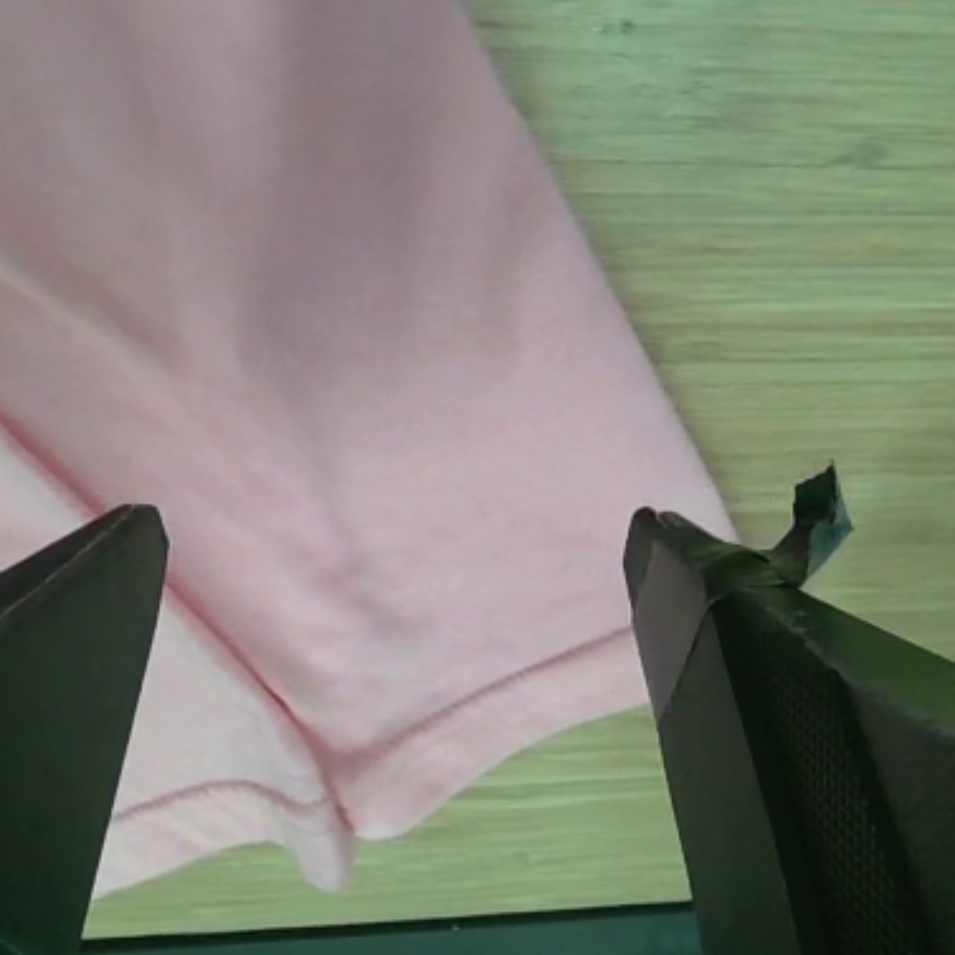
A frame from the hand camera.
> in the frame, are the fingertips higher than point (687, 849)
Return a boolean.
True.
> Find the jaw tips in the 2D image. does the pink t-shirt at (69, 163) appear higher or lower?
The pink t-shirt at (69, 163) is higher in the 2D image.
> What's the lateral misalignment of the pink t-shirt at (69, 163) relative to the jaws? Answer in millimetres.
Around 53 millimetres left.
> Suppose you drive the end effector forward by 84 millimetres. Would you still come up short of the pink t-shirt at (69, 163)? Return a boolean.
false
